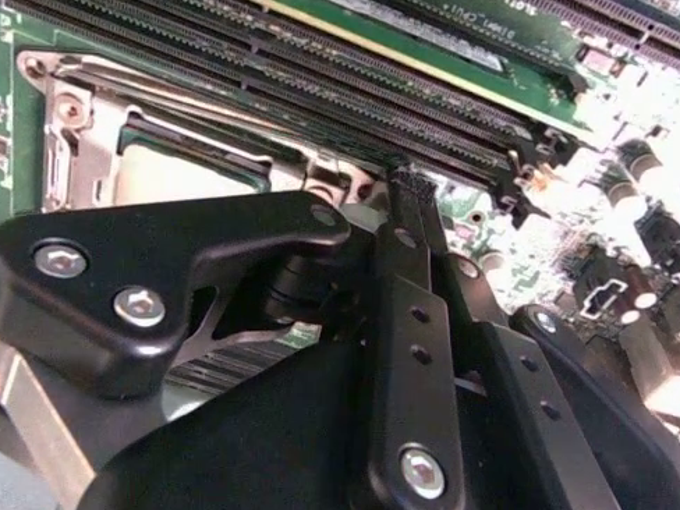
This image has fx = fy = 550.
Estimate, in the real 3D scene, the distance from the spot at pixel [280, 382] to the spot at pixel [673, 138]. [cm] About 12.2 cm, straight-line.
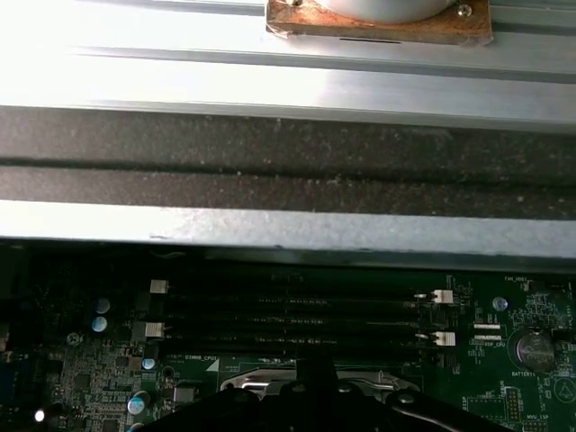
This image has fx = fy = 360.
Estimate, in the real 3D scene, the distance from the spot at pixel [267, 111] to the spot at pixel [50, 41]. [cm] About 15.9 cm, straight-line.
